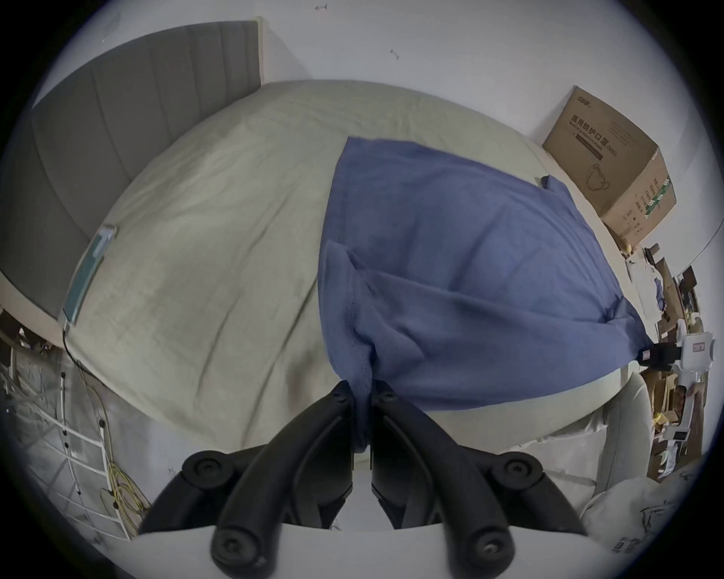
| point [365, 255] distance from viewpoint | 188 mm |
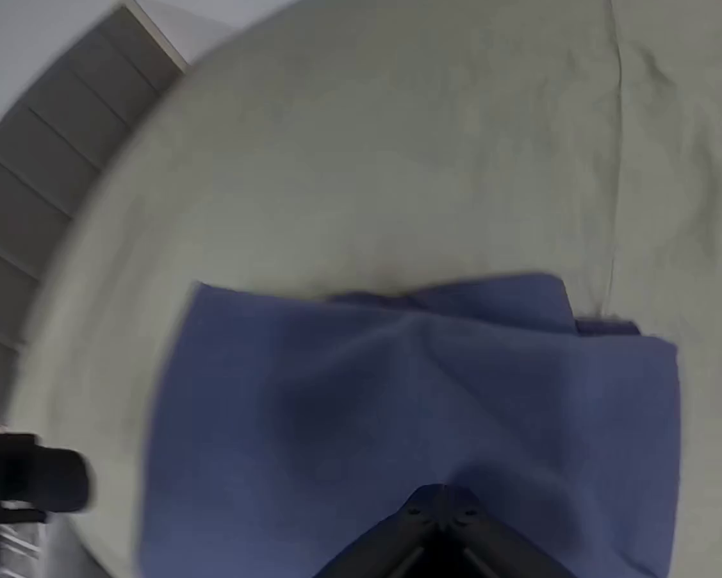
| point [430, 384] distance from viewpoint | 155 mm |
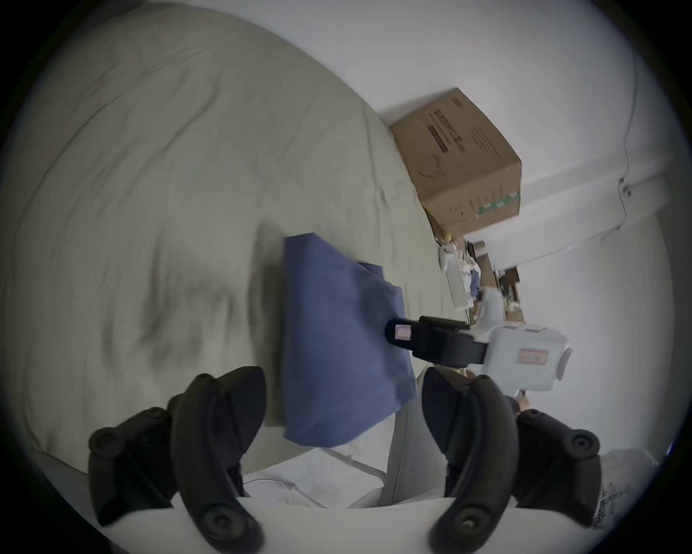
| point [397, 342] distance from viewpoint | 233 mm |
